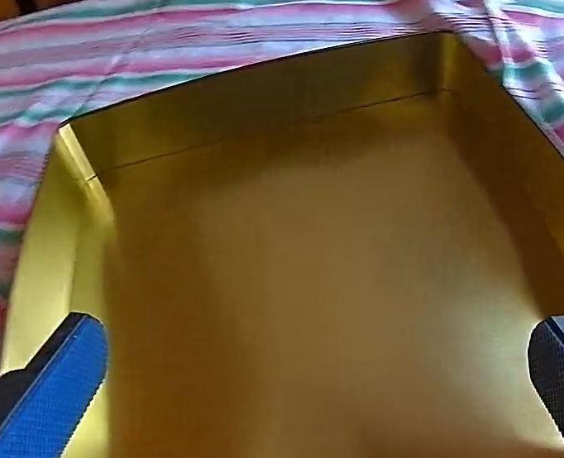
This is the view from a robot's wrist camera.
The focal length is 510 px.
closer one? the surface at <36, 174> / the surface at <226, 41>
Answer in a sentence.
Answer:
Between the surface at <36, 174> and the surface at <226, 41>, the one more in the foreground is the surface at <36, 174>.
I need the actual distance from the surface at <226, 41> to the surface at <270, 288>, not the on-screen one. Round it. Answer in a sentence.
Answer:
The distance from the surface at <226, 41> to the surface at <270, 288> is 27 cm.
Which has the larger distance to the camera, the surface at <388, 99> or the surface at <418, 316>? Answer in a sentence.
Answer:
In this photo, of the surface at <388, 99> and the surface at <418, 316>, the more distant one is the surface at <388, 99>.
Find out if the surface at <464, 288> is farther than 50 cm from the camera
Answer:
No
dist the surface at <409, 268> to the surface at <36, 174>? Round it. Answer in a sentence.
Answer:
The distance of the surface at <409, 268> from the surface at <36, 174> is about 29 cm.
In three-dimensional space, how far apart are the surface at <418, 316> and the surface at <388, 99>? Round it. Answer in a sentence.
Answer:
A straight line from the surface at <418, 316> to the surface at <388, 99> would be 17 cm long.
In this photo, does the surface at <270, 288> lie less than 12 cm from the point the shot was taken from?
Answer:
No
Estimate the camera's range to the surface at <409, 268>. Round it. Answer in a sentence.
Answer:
The surface at <409, 268> lies at roughly 26 cm from the camera.
